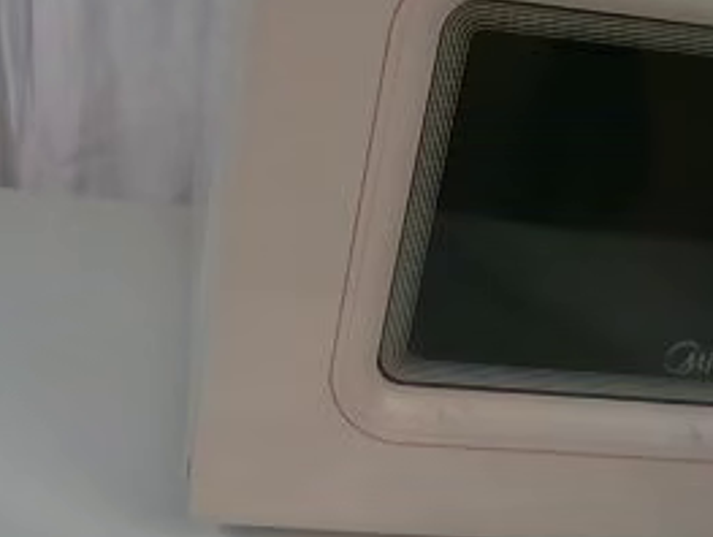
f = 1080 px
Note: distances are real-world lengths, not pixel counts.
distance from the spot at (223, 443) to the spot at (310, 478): 32 mm
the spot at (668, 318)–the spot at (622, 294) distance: 20 mm
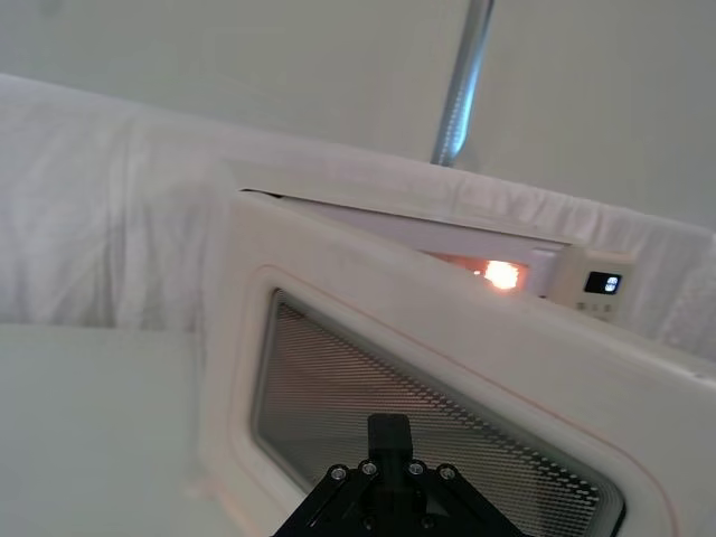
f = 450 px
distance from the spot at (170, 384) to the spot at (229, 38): 665 mm
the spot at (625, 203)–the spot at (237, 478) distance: 1260 mm
